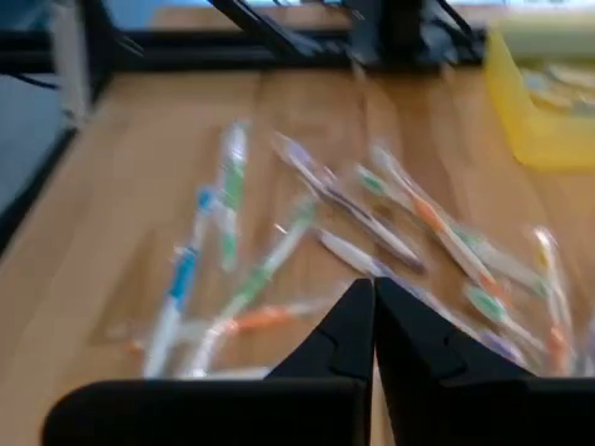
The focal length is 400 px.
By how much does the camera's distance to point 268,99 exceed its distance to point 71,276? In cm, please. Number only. 12.6
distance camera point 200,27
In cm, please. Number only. 55.8
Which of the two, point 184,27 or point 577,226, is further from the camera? point 184,27
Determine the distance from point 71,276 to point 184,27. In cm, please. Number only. 38.2
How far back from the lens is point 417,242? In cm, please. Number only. 32.3
